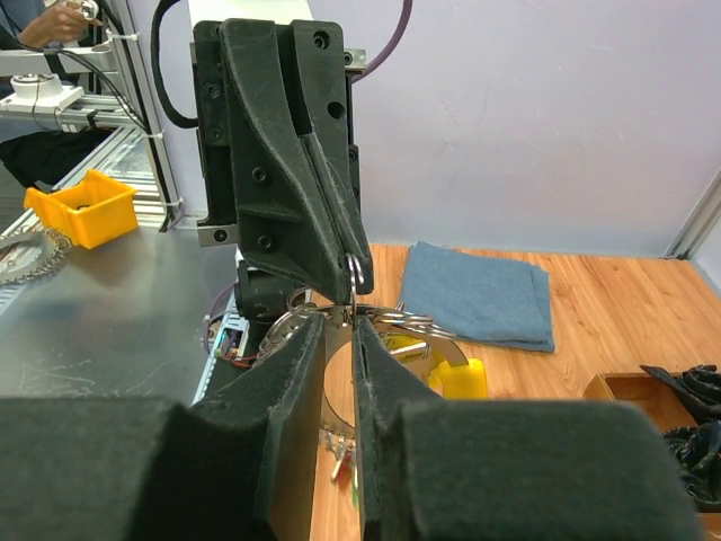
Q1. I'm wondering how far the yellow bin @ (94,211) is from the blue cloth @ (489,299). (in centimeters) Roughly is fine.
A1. Best guess: 68 centimeters.

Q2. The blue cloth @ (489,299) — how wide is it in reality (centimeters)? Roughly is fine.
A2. About 24 centimeters.

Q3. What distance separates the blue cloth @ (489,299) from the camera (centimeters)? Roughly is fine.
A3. Somewhere near 71 centimeters.

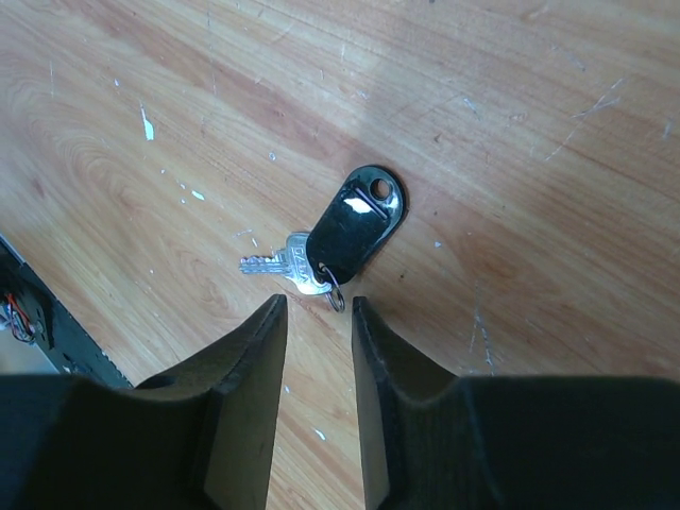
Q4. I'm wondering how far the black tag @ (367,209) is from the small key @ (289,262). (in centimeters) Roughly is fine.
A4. Best guess: 5 centimeters.

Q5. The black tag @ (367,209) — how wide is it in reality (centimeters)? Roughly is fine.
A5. About 2 centimeters.

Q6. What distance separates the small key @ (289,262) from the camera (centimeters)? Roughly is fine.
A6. Somewhere near 16 centimeters.

